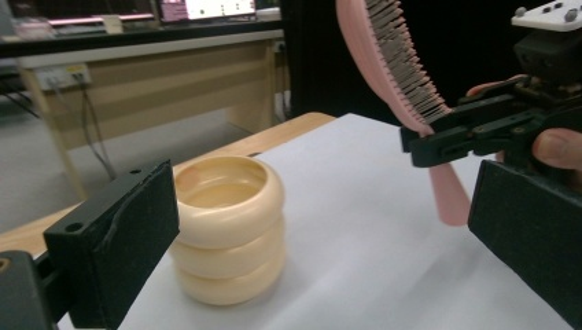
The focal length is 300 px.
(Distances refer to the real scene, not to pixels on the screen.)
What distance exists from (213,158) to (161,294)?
130 millimetres

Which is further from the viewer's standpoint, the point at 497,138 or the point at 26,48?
the point at 26,48

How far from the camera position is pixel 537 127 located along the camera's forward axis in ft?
0.627

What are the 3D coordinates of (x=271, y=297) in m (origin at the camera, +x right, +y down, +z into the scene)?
(-0.018, 0.116, 0.261)

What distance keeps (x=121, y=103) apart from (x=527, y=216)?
1.582 meters

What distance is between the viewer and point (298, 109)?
5.298ft

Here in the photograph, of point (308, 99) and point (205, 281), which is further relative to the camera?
point (308, 99)

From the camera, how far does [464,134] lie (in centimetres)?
21.1

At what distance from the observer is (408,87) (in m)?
0.197

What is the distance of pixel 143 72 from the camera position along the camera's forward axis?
139.5 centimetres

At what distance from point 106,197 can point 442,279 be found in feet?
0.965

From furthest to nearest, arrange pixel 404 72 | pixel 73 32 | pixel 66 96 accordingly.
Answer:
1. pixel 73 32
2. pixel 66 96
3. pixel 404 72

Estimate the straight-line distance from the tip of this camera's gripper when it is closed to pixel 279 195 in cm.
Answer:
12.9

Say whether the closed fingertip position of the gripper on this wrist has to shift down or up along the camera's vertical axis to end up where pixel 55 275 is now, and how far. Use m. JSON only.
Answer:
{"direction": "down", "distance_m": 0.019}

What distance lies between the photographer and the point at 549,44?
20.4 cm

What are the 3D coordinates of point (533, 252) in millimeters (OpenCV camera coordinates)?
(61, 22, 74)

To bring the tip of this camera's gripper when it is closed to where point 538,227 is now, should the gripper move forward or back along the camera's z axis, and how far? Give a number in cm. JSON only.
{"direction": "back", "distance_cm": 3.9}

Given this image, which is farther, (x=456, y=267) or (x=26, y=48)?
(x=26, y=48)

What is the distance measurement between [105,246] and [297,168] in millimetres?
396

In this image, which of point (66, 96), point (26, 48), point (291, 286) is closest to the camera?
point (291, 286)

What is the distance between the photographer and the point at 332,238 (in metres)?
0.324

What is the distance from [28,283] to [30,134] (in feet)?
9.928

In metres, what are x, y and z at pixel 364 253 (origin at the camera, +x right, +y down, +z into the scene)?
(0.075, 0.091, 0.305)

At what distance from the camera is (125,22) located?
1559mm

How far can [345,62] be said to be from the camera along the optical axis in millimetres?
1272

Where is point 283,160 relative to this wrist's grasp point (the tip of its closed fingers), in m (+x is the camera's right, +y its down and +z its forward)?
(-0.022, -0.010, 0.365)

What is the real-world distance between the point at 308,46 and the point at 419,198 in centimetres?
117.6
